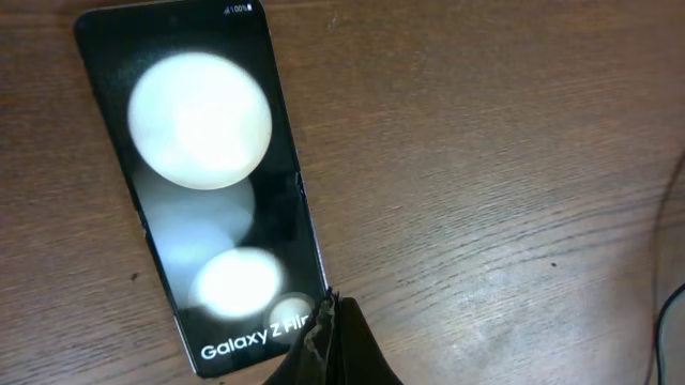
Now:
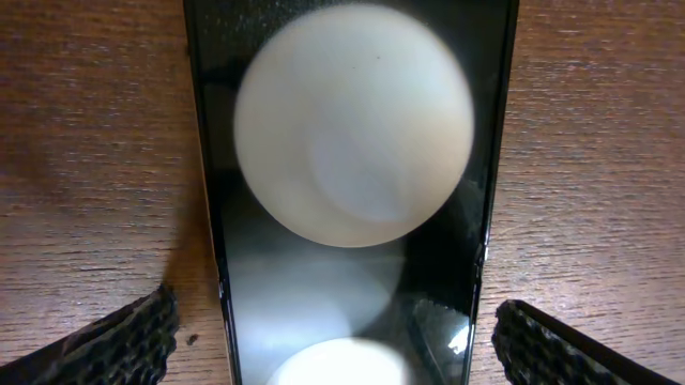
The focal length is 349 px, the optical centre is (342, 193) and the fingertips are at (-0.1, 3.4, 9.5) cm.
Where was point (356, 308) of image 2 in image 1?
[233, 227]
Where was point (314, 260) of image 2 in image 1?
[198, 201]
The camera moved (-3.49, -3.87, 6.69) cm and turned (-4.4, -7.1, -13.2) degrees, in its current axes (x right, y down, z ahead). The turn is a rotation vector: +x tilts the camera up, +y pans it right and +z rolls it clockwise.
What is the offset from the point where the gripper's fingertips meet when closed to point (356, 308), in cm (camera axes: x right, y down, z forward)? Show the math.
Same point in image 1: (233, 227)
Lens distortion: small
Without the rotation = (233, 227) rotated by (4.4, 7.1, 13.2) degrees = (277, 180)
Disparity in y = 180 - 308 = -128 px
Pixels from centre = 180 - 193 = -13 px
Depth = (focal length × move down - pixels from centre × move ahead) / disparity = (349 × (-3.87) - (-13) × 6.69) / (-128) = (-1350.63 - (-86.97)) / (-128) = -1263.66 / (-128) = 9.9 cm
Right of the camera = (x - centre x) × depth / focal length = (356 - 342) × 9.9 / 349 = 0.4 cm
Down from the camera = (y - centre y) × depth / focal length = (308 - 193) × 9.9 / 349 = 3.3 cm
Offset = (right, down, depth) - fingertips = (0.4, 3.3, 9.9) - (-0.1, 3.4, 9.5) = (0.5, -0.1, 0.4) cm
Between the fingers? yes
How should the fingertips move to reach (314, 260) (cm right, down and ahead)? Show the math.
Same point in image 1: (198, 201)
Lens distortion: small
Without the rotation = (198, 201) rotated by (4.4, 7.1, 13.2) degrees = (250, 148)
Disparity in y = 148 - 260 = -112 px
Pixels from centre = 148 - 193 = -45 px
Depth = (focal length × move down - pixels from centre × move ahead) / disparity = (349 × (-3.87) - (-45) × 6.69) / (-112) = (-1350.63 - (-301.05)) / (-112) = -1049.58 / (-112) = 9.4 cm
Right of the camera = (x - centre x) × depth / focal length = (314 - 342) × 9.4 / 349 = -0.8 cm
Down from the camera = (y - centre y) × depth / focal length = (260 - 193) × 9.4 / 349 = 1.8 cm
Offset = (right, down, depth) - fingertips = (-0.8, 1.8, 9.4) - (-0.1, 3.4, 9.5) = (-0.7, -1.6, -0.1) cm
Between the fingers? maybe
